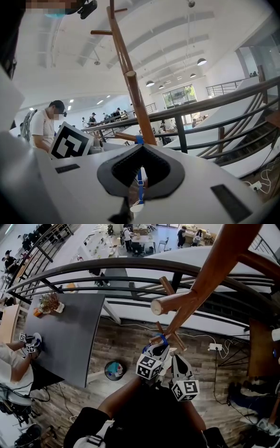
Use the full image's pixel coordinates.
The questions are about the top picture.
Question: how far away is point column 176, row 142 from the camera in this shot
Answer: Around 2.075 metres.

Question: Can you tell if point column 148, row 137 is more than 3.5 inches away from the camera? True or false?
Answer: true

